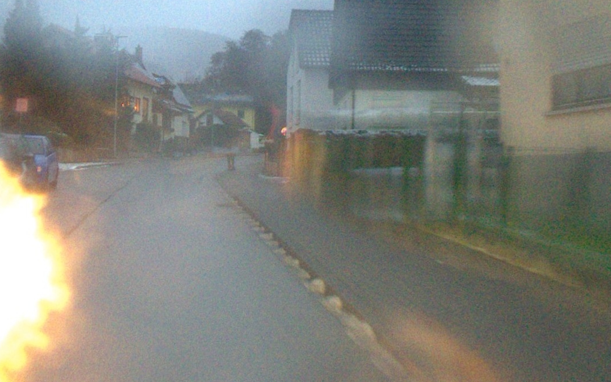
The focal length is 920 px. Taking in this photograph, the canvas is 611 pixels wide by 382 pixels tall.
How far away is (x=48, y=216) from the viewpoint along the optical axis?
16.0m

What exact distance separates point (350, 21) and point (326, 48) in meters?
9.34

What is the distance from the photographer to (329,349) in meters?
6.69

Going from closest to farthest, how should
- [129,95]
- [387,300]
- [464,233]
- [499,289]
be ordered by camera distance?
[387,300] < [499,289] < [464,233] < [129,95]

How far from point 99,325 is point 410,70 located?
1266 inches

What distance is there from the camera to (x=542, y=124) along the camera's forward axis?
51.1 feet

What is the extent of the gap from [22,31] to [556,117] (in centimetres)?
4469

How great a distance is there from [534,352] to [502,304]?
64.0 inches

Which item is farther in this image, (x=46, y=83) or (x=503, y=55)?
(x=46, y=83)

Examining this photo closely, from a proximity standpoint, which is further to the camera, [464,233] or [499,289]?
[464,233]

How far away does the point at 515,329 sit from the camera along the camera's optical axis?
696cm

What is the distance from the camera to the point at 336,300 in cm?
830

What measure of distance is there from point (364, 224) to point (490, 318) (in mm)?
7389

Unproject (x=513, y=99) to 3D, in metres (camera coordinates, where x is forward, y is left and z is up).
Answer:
(16.57, -3.65, 1.56)

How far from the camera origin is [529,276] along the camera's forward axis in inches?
369

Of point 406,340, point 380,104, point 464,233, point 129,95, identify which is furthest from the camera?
point 129,95

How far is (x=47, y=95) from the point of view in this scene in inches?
1974

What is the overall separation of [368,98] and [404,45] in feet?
8.85

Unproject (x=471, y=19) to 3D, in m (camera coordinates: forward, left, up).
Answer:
(40.45, -7.21, 7.12)

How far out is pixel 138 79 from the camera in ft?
253

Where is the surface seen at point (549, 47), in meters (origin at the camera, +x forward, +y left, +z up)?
(15.31, -3.97, 2.25)

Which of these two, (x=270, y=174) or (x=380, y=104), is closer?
(x=270, y=174)

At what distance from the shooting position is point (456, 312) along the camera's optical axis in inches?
297
